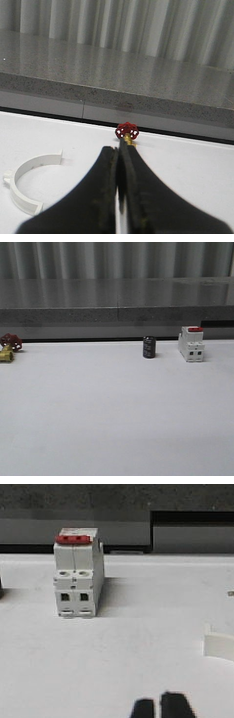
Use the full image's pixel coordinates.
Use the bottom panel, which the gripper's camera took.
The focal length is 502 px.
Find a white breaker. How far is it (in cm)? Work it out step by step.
Location: (79, 572)
Endpoints: (79, 528), (79, 616)
Span in the image = 616 - 528 = 88 px
True span ≈ 8.2 cm
Depth = focal length * true span / span in the image = 502 * 8.2 / 88 = 46.8 cm
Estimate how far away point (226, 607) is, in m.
0.486
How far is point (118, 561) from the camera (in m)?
0.573
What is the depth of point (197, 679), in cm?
39.3
